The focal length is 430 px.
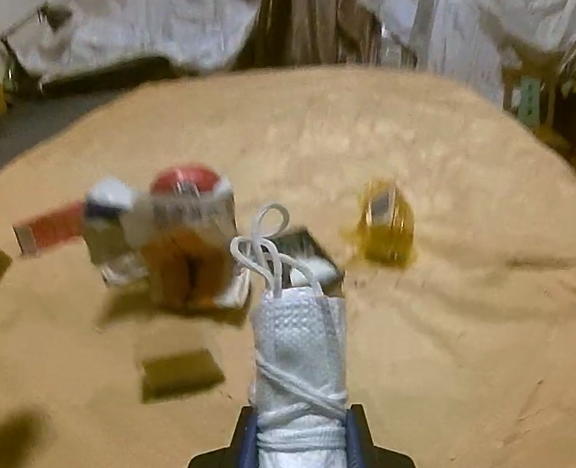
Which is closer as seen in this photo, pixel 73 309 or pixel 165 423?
pixel 165 423

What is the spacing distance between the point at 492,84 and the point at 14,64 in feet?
7.14

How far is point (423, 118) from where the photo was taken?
746 mm

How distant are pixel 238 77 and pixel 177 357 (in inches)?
47.93

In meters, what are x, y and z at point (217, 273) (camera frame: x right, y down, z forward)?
(-0.051, 0.027, 0.300)

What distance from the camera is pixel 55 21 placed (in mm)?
1523

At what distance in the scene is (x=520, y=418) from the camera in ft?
0.65

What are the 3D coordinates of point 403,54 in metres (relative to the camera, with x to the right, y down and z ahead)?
(0.550, -0.908, 1.919)

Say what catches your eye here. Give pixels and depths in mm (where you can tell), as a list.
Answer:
- rolled white face mask (302, 427): 102 mm
- dark packet (309, 254)
- yellow wrapper (385, 226): 327 mm

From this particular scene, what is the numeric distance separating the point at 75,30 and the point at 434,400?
214.9cm

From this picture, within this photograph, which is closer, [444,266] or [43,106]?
[444,266]

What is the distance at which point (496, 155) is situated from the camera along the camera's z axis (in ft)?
1.87

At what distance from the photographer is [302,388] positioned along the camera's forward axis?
107 mm

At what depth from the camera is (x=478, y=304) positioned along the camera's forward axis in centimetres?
28.9

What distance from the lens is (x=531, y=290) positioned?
0.30 meters

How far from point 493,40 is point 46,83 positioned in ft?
6.23

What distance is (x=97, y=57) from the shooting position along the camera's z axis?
1.71 metres

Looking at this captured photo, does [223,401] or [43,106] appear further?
[43,106]
